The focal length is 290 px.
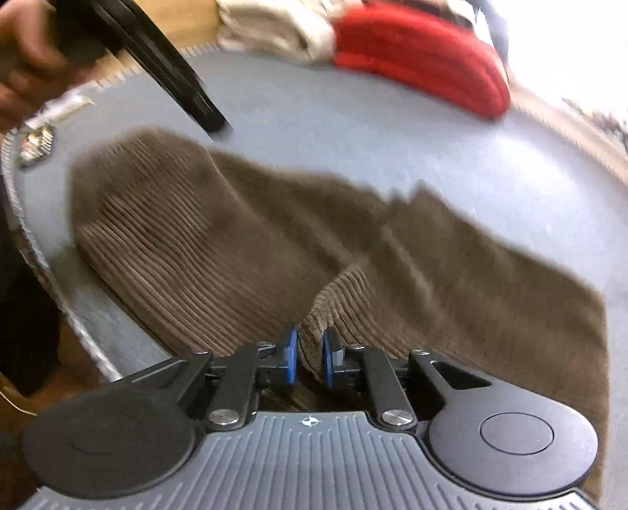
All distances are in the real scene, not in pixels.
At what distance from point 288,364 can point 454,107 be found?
3.046 ft

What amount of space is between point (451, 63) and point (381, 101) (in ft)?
1.09

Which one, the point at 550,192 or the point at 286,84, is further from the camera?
the point at 286,84

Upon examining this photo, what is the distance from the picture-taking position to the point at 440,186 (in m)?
0.40

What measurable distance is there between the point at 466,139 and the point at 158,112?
67.0cm

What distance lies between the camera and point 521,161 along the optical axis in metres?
0.55

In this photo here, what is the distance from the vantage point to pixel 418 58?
72.5 cm

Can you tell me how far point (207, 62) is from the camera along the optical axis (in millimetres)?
837

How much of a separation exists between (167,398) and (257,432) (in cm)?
2.5

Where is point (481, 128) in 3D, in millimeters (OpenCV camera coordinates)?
(462, -361, 640)

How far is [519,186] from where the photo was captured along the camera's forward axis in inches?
17.73

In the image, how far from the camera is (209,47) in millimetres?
1024

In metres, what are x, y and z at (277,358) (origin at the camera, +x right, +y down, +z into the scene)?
(-0.010, 0.032, 0.098)

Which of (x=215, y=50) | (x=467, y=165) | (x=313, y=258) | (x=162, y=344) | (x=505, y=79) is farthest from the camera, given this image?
(x=215, y=50)

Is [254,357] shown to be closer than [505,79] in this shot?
Yes

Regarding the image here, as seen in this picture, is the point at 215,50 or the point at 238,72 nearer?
the point at 238,72

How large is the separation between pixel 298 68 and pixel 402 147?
0.57m

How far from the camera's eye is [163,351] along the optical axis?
20.6cm

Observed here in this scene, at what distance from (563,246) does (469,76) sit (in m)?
0.63

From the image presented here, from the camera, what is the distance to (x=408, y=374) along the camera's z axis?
3.47 inches

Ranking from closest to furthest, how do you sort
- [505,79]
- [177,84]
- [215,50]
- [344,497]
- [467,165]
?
[344,497], [177,84], [467,165], [505,79], [215,50]

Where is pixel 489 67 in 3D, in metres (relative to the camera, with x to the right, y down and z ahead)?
(0.538, -0.584, 0.616)

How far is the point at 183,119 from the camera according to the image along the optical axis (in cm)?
48.4
